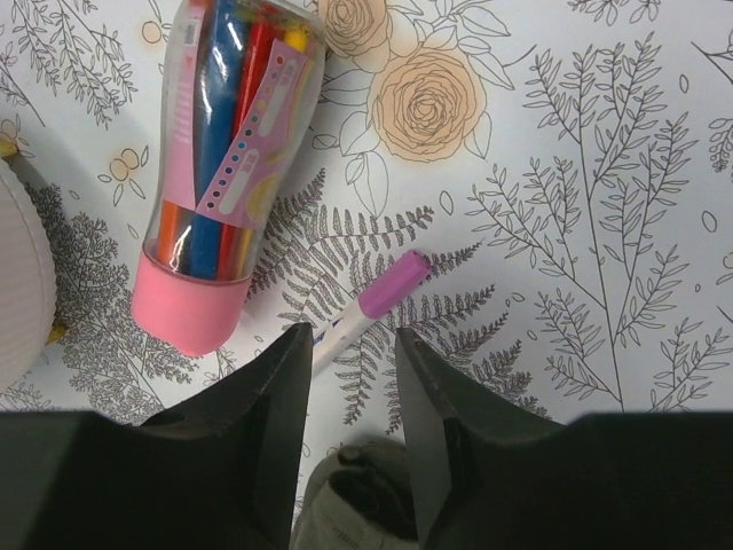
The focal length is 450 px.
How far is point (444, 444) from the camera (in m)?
0.061
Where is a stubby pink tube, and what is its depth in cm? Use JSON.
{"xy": [223, 183], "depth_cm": 14.6}
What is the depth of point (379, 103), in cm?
16.6
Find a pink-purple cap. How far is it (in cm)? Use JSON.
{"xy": [384, 292], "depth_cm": 17.8}
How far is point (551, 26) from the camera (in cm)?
14.7
